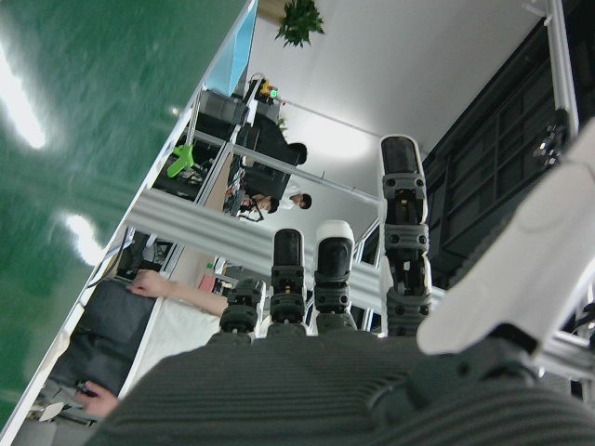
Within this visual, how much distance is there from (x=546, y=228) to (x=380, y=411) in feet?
0.134

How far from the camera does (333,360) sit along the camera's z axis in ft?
0.282

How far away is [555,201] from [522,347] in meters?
0.025

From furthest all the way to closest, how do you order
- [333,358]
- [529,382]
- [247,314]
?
1. [247,314]
2. [333,358]
3. [529,382]

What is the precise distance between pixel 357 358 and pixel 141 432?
42mm

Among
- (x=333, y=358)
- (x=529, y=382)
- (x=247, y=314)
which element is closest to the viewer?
(x=529, y=382)

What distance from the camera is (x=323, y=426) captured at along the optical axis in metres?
0.070

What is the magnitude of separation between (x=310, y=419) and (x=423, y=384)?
0.064 feet

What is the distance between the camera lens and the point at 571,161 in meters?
0.074

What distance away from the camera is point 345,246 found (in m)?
0.218

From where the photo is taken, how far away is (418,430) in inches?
2.49

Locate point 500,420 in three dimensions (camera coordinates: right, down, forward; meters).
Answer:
(0.028, 0.027, 0.061)

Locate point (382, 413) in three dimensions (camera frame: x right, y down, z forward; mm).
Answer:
(14, 31, 71)

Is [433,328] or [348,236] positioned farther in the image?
[348,236]

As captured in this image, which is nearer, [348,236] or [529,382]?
[529,382]

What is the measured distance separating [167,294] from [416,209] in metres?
1.034

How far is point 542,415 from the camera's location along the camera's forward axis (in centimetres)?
6.0

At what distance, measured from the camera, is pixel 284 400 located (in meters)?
0.076

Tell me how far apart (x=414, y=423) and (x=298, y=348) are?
0.100 feet

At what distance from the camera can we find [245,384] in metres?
0.080

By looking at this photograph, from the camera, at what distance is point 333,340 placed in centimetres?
9.3

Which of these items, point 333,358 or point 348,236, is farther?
point 348,236

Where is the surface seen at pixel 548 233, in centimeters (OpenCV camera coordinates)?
(4.1, 0.1, 7.1)
